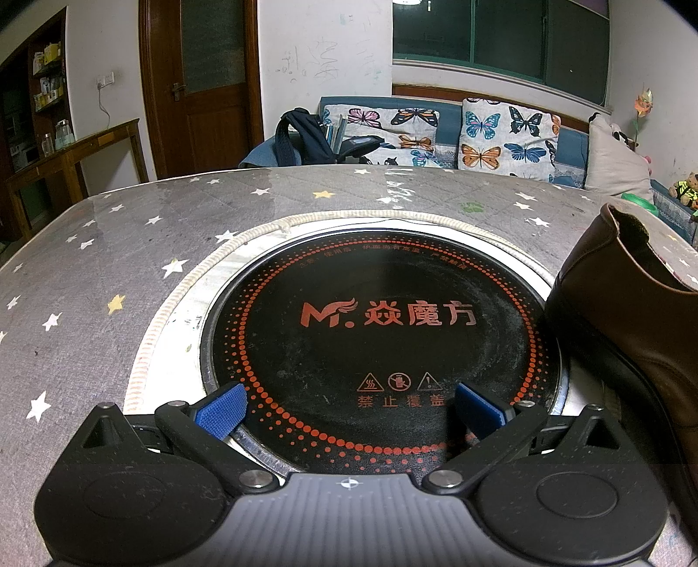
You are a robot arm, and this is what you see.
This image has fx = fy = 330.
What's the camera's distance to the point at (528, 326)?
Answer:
0.196 meters
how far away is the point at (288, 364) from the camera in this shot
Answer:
0.174 meters
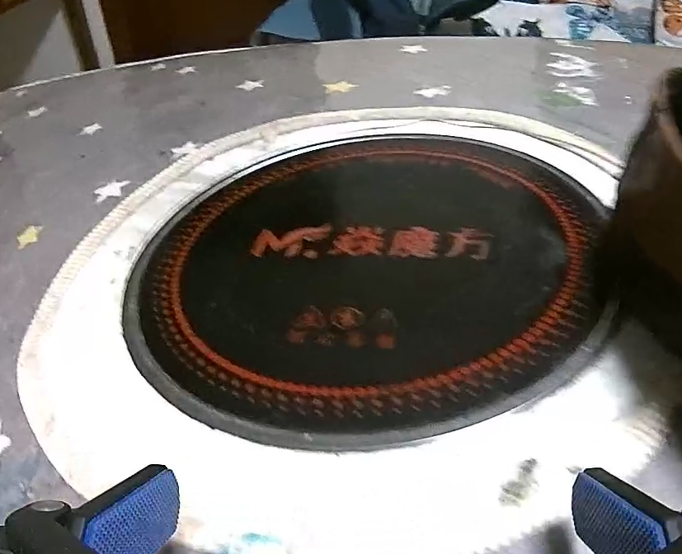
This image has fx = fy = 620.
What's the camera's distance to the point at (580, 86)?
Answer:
0.415 meters
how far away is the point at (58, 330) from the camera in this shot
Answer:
0.265 meters
